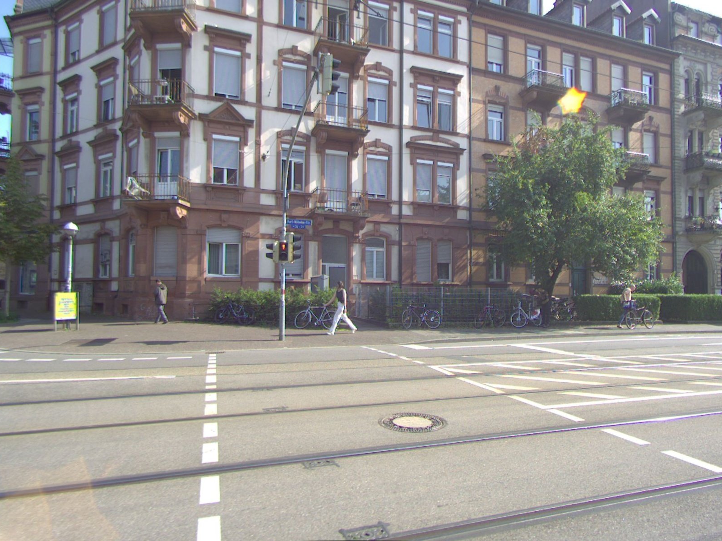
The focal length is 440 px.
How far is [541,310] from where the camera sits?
18.0 m

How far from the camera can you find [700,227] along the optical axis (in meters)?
27.6

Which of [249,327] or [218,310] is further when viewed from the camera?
[218,310]

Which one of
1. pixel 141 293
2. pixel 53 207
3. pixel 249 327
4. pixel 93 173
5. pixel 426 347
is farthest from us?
pixel 53 207

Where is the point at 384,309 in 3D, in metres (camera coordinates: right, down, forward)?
(0.87, 1.44, 16.77)

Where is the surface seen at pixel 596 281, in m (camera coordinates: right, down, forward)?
(13.72, 0.62, 25.93)

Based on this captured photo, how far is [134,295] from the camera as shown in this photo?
18205mm

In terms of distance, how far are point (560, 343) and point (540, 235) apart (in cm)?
678

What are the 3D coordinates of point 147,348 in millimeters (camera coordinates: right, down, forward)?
(-5250, 1846, 10905)

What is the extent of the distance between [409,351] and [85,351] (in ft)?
23.8

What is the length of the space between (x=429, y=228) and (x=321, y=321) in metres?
8.50

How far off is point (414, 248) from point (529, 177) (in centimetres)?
628

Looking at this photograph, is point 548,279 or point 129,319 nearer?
point 129,319

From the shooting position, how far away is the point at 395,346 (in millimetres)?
10865

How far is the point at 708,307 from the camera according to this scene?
830 inches

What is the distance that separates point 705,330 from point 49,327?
22809mm

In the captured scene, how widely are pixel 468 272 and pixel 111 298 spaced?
17.2 meters

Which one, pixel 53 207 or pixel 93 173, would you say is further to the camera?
pixel 53 207

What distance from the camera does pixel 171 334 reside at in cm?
1319

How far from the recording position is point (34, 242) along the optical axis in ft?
58.3

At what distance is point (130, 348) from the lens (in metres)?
10.5

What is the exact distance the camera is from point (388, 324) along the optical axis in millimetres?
16110

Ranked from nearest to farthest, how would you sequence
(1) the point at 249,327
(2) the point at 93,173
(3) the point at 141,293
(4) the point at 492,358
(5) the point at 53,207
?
1. (4) the point at 492,358
2. (1) the point at 249,327
3. (3) the point at 141,293
4. (2) the point at 93,173
5. (5) the point at 53,207
